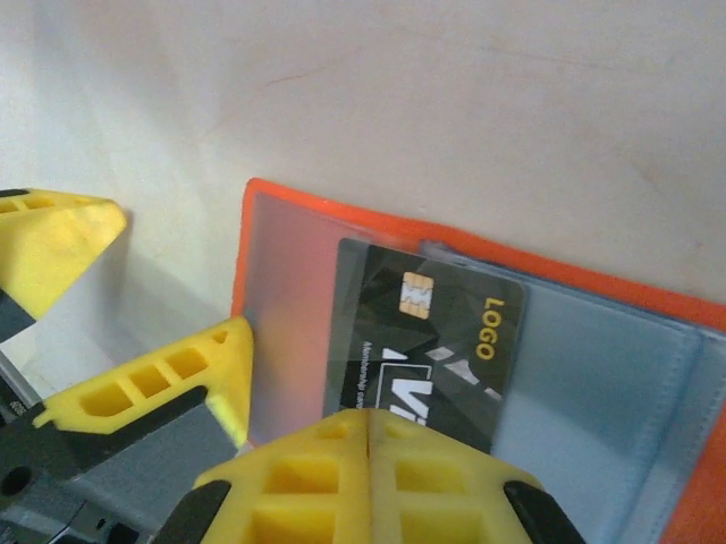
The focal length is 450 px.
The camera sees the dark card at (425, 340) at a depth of 13 cm.
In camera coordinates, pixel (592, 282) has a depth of 10 cm.
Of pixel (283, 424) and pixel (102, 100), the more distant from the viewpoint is pixel (102, 100).
